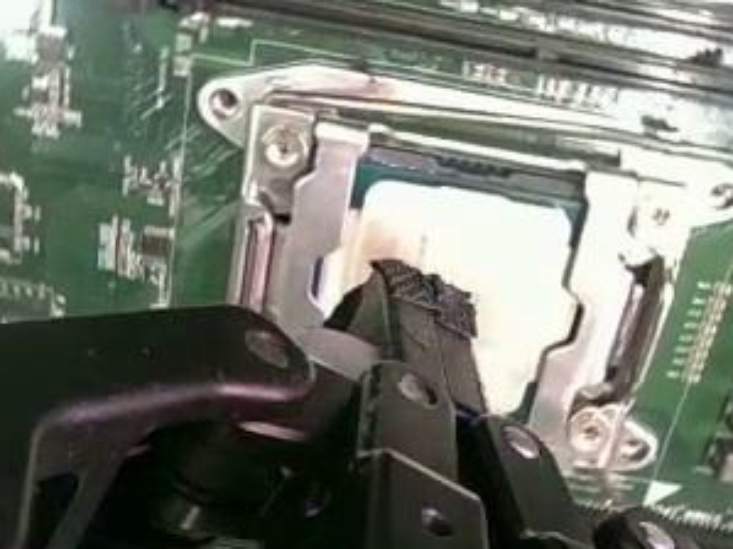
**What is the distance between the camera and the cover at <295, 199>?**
18.2 centimetres.

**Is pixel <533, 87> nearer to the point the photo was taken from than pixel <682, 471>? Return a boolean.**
True

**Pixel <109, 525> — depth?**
10.2 centimetres.

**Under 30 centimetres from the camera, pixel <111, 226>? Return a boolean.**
True

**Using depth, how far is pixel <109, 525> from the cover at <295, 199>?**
9.1 centimetres.

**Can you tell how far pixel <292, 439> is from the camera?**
11.0 centimetres.

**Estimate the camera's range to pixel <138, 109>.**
18.3 centimetres.

